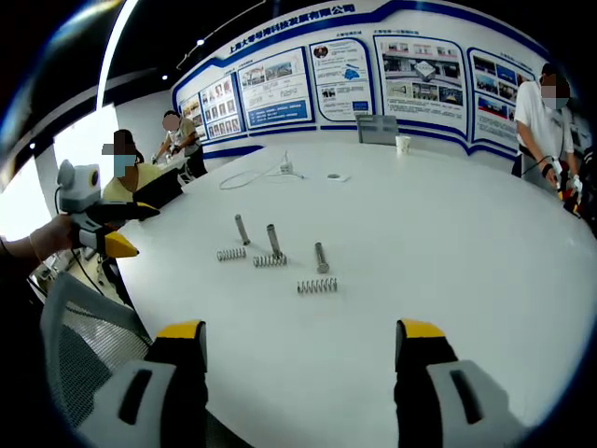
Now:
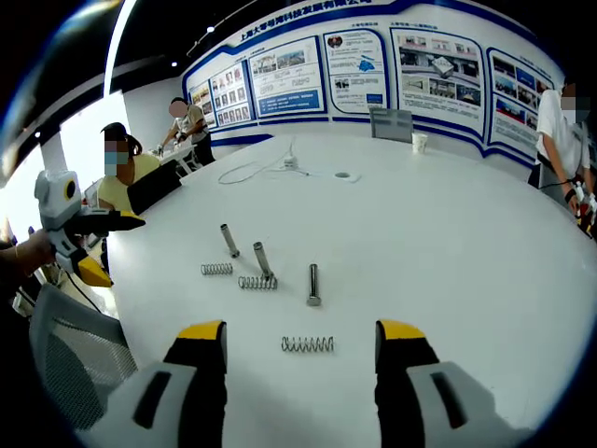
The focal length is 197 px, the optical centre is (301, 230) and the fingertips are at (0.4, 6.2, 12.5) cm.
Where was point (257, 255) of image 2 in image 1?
[270, 236]
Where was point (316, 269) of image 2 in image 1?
[321, 246]
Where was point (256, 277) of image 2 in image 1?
[269, 256]
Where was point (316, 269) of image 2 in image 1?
[321, 246]
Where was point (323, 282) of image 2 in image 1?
[328, 256]
